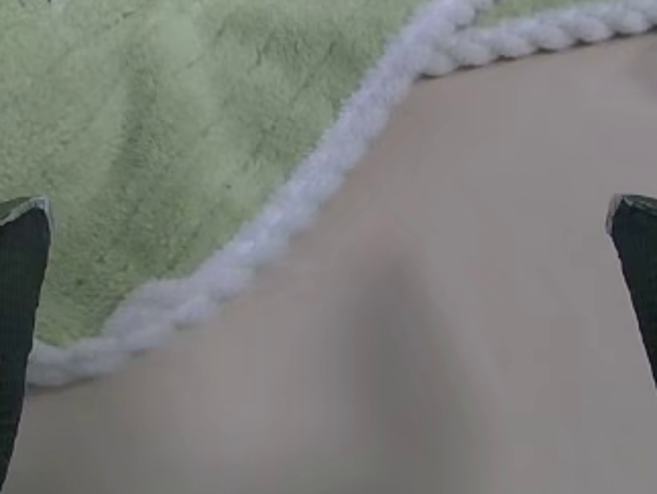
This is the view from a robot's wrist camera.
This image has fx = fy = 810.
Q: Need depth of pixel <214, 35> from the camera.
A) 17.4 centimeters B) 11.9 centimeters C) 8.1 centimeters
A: A)
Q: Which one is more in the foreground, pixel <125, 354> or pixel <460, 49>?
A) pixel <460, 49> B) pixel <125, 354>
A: B)
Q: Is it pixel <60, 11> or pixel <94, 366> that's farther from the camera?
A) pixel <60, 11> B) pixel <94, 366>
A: A)
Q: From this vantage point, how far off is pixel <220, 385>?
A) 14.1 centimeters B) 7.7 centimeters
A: A)
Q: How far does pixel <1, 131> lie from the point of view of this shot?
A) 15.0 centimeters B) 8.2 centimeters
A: A)
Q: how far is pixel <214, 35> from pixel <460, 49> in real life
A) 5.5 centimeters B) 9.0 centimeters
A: A)
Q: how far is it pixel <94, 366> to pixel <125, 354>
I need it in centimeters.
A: 0.6 centimeters
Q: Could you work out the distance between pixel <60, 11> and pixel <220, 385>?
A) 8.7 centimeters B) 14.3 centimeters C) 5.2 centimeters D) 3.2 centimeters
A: A)
